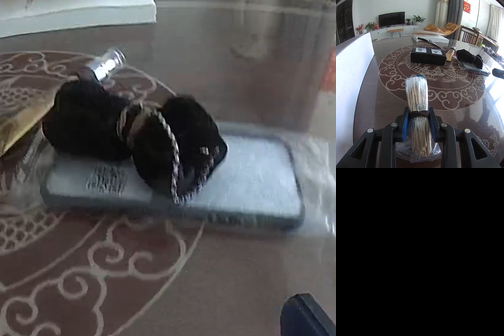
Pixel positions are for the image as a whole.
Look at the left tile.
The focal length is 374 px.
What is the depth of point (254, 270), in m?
0.195
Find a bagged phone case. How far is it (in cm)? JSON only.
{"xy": [252, 181], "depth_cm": 22.4}
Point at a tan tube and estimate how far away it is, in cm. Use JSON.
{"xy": [23, 127], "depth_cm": 26.6}
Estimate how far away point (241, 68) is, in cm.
34.2
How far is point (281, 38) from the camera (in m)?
0.395
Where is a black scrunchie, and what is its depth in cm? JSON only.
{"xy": [136, 140], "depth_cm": 21.2}
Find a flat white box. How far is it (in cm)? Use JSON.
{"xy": [71, 9], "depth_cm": 40.0}
